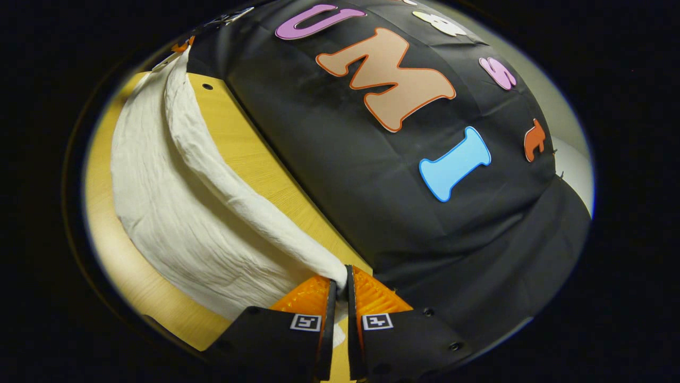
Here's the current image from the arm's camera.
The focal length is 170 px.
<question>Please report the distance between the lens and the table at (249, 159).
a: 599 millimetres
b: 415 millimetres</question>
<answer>b: 415 millimetres</answer>
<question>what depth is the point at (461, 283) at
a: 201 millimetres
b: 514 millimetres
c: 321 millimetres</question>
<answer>b: 514 millimetres</answer>
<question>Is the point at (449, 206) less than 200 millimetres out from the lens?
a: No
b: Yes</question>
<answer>a: No</answer>
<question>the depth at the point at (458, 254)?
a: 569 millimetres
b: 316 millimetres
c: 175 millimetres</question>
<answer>a: 569 millimetres</answer>
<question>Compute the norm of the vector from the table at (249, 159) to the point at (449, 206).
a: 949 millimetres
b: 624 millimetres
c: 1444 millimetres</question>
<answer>b: 624 millimetres</answer>
